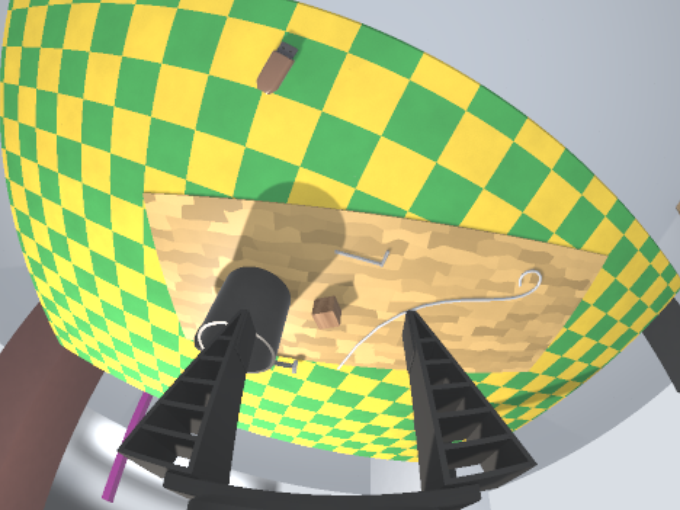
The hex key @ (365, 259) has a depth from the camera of 0.290 m.
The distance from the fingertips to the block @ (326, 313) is 0.177 m.
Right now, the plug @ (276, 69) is 0.182 m from the gripper tips.
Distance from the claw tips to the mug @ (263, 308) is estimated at 0.157 m.
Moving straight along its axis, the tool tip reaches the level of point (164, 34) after 0.162 m.
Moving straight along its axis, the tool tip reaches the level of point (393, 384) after 0.142 m.
